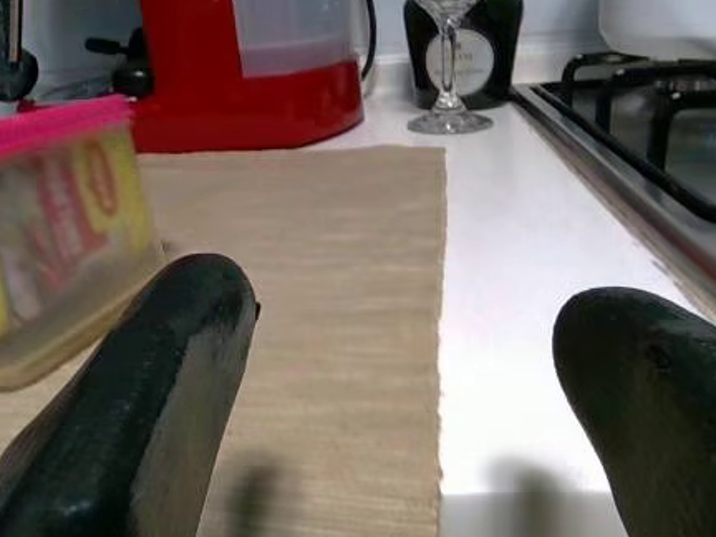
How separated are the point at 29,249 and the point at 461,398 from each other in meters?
0.126

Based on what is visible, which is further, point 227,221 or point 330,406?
point 227,221

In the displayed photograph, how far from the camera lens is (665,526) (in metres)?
0.076

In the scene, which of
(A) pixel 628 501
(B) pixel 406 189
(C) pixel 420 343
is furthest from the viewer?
(B) pixel 406 189

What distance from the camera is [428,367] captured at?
19.3cm

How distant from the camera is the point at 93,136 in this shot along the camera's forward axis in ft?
0.699

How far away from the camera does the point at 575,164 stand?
390mm

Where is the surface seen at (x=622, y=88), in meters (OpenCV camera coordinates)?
(0.172, -0.117, 0.436)

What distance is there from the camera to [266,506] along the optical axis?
0.146 meters

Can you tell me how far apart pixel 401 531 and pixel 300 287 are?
12.1cm

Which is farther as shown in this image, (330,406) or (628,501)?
(330,406)

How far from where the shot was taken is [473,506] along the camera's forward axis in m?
0.148

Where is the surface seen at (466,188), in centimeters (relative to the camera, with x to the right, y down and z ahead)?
(5.8, -4.3, 36.4)

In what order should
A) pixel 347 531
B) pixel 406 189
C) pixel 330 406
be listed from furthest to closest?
pixel 406 189 > pixel 330 406 > pixel 347 531

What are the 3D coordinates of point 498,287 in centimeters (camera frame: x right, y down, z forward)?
(5.0, 0.7, 24.2)

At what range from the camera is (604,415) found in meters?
0.093

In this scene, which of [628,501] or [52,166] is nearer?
[628,501]

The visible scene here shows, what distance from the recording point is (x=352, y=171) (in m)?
0.405

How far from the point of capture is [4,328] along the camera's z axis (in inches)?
7.32

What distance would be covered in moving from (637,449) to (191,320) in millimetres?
56

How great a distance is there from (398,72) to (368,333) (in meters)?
0.489

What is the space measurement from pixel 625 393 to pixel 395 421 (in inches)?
3.58
